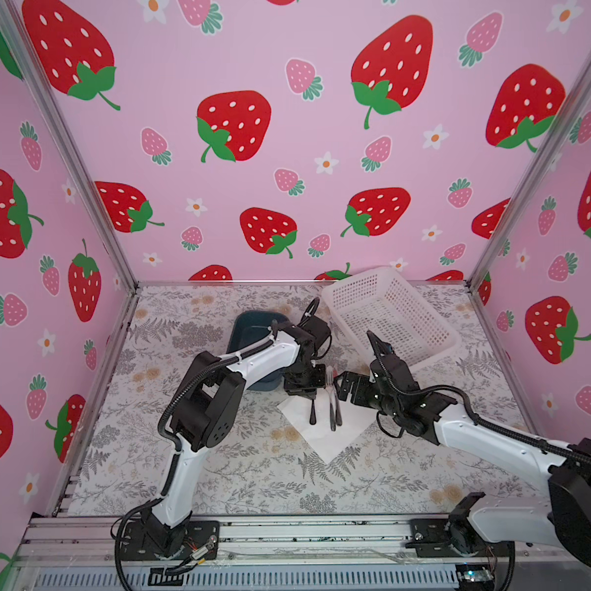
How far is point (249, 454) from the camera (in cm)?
87.4
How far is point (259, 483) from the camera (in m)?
0.833
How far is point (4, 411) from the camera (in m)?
0.711
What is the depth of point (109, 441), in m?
0.896
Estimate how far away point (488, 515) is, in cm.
60.3
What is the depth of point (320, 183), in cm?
100.9
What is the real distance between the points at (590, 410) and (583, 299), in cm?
26.5
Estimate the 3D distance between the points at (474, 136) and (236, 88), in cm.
60.1
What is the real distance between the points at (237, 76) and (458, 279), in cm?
95.8
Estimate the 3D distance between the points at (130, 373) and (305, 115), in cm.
82.6
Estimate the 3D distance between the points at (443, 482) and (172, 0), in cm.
118.0
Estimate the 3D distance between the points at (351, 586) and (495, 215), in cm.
104.1
